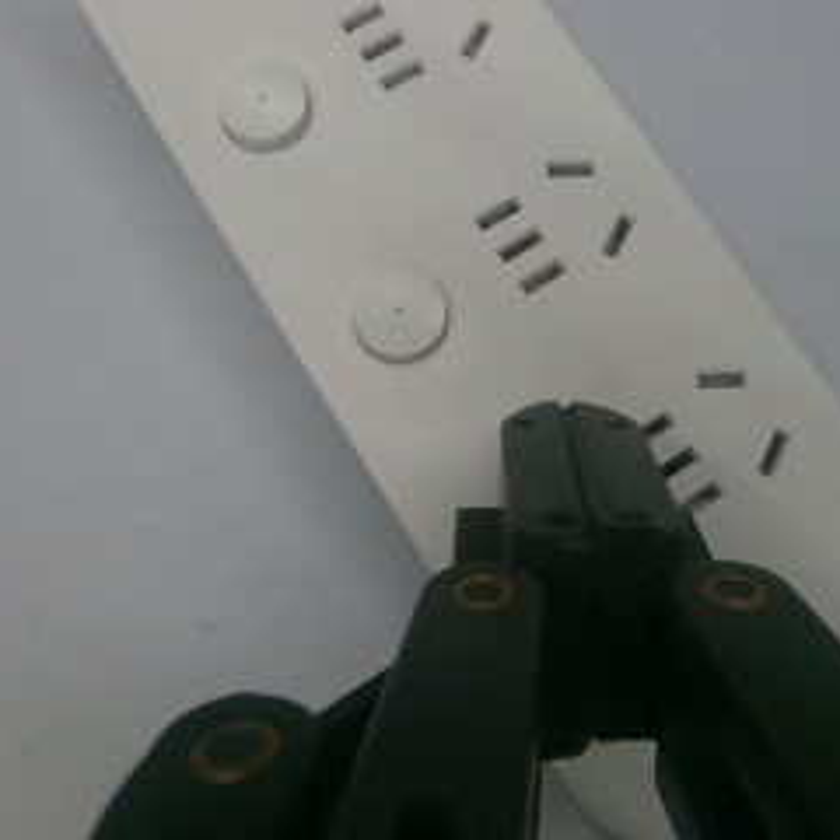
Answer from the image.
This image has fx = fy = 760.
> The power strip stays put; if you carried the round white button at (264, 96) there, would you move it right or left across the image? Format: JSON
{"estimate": "right"}
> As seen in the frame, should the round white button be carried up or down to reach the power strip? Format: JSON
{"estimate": "down"}
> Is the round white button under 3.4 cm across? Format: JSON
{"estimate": true}
